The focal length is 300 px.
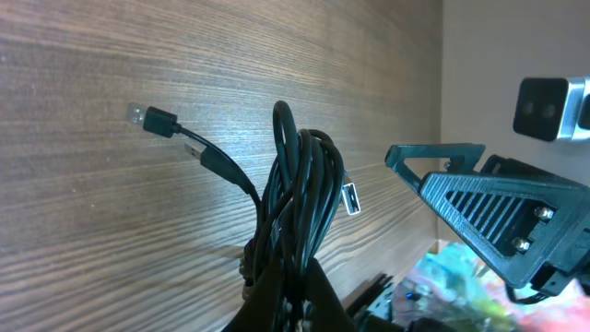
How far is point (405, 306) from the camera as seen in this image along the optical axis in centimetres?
248.0

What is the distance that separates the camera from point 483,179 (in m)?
0.165

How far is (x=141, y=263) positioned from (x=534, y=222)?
0.262m

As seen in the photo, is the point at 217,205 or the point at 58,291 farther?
the point at 217,205

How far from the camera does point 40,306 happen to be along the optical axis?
180mm

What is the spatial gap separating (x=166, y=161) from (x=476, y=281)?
264.6 cm

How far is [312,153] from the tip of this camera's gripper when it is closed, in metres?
0.040

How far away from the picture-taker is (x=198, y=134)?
0.842 feet

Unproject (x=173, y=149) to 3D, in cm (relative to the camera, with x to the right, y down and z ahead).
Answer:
(-9.8, -1.4, 24.1)

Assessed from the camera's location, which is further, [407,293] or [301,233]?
[407,293]

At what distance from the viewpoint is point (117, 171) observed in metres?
0.209

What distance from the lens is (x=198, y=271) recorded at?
0.264 meters

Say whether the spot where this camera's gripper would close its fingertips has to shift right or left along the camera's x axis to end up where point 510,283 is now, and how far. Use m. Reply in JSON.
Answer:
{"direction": "right", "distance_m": 0.124}

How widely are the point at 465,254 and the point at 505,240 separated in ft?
8.471

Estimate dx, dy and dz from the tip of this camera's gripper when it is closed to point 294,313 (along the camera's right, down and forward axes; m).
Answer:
(0.001, 0.006, -0.014)

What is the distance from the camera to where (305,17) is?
36.1cm

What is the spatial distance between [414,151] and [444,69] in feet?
2.334

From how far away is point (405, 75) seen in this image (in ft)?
2.033

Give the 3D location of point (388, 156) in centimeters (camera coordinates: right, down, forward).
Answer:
(7.4, -0.8, 23.8)

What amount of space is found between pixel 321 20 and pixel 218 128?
218mm

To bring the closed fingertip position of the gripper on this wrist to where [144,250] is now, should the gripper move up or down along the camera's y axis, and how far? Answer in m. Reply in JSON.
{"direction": "down", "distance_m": 0.030}

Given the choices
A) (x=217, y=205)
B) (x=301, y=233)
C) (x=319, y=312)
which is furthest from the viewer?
(x=217, y=205)

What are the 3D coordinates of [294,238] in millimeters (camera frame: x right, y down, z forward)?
(0, 22, 93)

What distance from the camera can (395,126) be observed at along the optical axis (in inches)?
23.30

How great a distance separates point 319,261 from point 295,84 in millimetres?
237

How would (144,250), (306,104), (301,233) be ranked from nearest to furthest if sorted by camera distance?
(301,233) < (144,250) < (306,104)

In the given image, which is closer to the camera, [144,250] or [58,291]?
[58,291]
